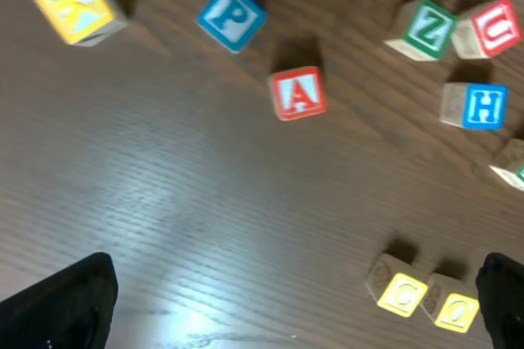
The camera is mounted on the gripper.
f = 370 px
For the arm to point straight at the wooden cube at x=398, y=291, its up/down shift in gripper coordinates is 5.8 inches down.
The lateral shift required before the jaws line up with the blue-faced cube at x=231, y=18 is 1.4 inches to the left.
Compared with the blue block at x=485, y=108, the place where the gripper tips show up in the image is lower.
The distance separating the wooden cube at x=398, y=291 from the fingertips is 8.2 inches.
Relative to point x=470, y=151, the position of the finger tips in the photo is lower.
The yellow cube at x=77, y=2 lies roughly 7.7 inches from the fingertips.
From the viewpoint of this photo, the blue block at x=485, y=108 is 10.0 inches away.
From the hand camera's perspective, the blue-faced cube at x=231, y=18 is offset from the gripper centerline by 1.7 inches up.
